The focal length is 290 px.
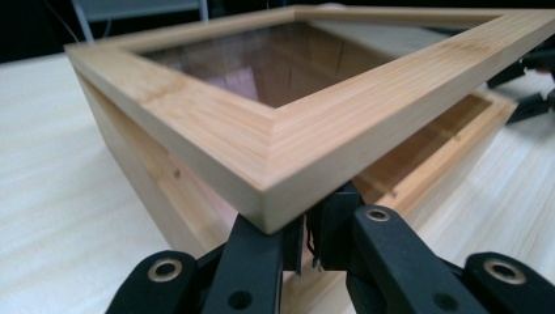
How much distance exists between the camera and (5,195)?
20.8 centimetres

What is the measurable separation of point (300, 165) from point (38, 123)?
320 millimetres

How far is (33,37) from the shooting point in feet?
4.700

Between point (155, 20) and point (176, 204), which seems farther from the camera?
point (155, 20)

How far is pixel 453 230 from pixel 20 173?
0.336 metres

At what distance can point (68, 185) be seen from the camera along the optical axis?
0.218m

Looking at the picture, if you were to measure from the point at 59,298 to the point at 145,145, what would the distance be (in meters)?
0.105

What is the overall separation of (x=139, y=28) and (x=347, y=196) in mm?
2603

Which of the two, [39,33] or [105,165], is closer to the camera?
[105,165]

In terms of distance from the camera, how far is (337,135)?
7.3 cm

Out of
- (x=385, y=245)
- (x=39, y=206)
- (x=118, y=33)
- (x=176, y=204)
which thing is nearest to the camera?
(x=385, y=245)

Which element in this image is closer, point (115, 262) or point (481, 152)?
point (115, 262)

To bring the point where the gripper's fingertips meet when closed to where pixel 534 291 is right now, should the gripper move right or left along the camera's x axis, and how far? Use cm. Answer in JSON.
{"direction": "right", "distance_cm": 3.6}

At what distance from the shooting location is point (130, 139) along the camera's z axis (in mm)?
143

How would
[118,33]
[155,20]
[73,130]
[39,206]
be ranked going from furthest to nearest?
[155,20], [118,33], [73,130], [39,206]

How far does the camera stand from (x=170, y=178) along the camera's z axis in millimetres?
121

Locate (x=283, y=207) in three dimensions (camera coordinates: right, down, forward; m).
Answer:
(0.001, 0.011, 0.065)

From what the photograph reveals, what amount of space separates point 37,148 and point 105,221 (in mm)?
117

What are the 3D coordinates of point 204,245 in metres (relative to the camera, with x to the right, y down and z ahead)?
(-0.023, 0.028, 0.089)

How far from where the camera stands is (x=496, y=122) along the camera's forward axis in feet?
0.600

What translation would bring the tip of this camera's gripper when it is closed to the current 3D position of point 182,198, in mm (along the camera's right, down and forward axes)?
(-50, 10, 7)

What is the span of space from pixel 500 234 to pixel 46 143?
0.380 metres

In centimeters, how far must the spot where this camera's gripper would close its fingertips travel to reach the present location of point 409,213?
5.8

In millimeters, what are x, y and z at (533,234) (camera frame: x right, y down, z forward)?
(188, 57, 207)

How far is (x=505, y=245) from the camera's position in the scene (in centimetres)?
19.9

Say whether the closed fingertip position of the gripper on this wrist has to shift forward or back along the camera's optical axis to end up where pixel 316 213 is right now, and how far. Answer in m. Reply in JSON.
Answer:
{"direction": "back", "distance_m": 0.032}

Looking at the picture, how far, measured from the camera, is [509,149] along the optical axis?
285mm
